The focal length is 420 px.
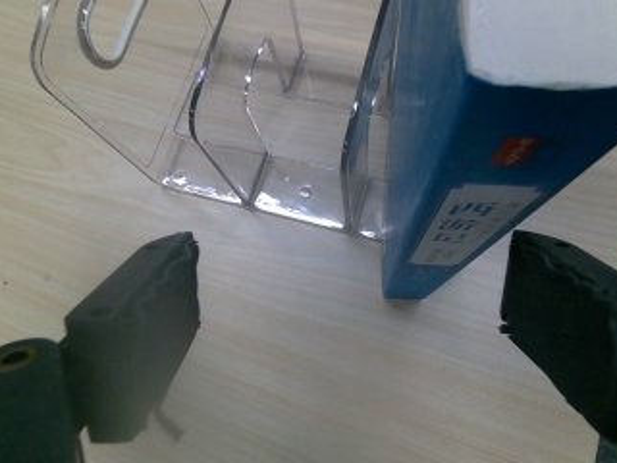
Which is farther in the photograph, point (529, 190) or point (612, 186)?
point (612, 186)

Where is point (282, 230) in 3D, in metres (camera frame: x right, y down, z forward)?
(-0.019, -0.001, 0.311)

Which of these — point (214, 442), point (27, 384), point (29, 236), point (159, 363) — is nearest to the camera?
point (27, 384)

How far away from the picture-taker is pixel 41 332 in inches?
12.45

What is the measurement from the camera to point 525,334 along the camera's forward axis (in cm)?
8.8

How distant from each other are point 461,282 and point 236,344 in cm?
16.1

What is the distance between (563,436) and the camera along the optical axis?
9.91 inches

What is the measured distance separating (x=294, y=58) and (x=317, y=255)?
0.169 m

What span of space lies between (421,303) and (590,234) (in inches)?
4.90

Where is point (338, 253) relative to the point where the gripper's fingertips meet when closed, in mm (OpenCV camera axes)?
(11, 9, 189)

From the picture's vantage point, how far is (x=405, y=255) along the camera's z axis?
0.159 metres

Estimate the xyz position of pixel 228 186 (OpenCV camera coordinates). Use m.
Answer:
(-0.061, -0.035, 0.322)

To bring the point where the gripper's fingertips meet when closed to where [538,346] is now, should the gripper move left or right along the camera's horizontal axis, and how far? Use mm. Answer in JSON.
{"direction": "right", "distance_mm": 37}

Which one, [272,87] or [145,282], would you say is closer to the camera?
[145,282]

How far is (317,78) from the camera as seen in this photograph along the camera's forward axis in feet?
1.122

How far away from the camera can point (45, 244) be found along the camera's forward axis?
33.6 centimetres

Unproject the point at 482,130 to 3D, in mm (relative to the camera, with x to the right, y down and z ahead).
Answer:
(28, -16, 67)

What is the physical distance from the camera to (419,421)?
26.5 centimetres

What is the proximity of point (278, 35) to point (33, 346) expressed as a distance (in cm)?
31.9

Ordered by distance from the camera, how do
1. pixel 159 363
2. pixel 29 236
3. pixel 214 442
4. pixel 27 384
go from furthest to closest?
pixel 29 236 → pixel 214 442 → pixel 159 363 → pixel 27 384

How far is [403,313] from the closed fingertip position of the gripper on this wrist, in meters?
0.186

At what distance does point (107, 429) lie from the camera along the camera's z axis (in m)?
0.068

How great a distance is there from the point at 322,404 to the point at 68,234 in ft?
0.779

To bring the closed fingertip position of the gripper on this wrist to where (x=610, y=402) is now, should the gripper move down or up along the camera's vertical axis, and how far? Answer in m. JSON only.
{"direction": "down", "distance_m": 0.021}

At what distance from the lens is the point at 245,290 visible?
0.993ft

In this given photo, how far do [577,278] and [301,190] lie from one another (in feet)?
0.828

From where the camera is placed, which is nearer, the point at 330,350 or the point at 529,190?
the point at 529,190
